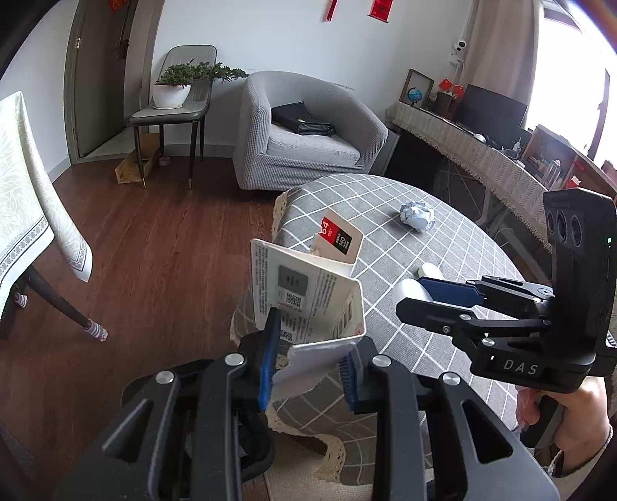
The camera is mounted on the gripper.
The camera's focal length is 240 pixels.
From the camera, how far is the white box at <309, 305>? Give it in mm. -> 111
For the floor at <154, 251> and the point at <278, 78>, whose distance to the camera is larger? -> point at <278, 78>
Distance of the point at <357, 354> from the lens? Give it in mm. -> 83
